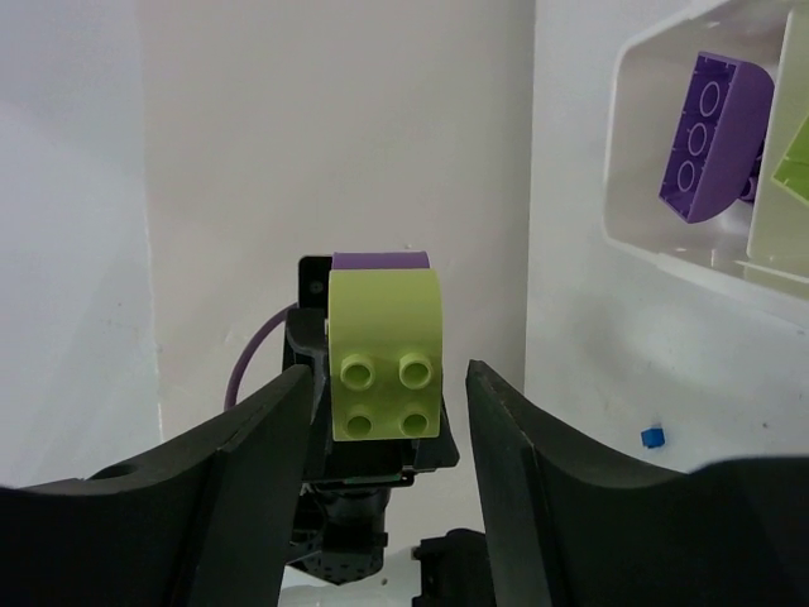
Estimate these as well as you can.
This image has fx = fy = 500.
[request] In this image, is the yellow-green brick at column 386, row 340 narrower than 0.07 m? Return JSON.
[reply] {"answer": true}
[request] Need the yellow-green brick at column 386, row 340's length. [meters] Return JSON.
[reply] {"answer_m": 0.051}
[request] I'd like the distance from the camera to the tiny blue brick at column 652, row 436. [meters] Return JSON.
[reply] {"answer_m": 0.321}
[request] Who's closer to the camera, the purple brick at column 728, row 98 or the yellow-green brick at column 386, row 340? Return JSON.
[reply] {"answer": "yellow-green brick"}
